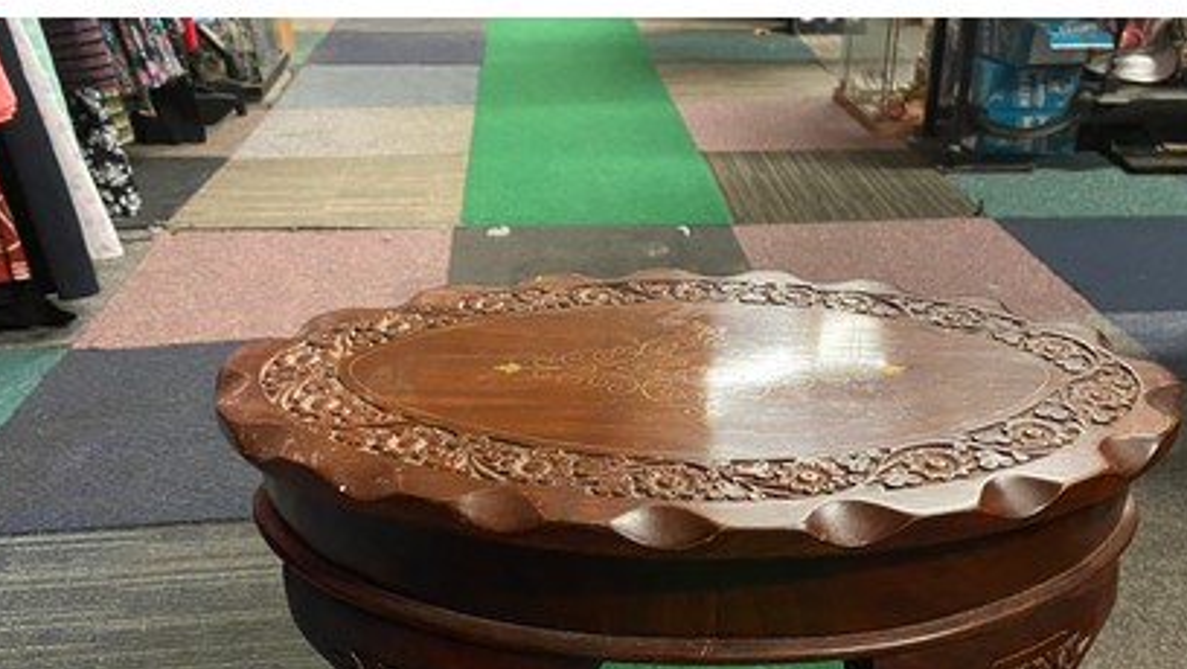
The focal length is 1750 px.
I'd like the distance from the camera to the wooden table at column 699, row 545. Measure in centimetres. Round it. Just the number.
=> 104
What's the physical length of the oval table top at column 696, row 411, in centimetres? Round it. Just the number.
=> 63
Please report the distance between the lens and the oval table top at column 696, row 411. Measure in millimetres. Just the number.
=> 1149
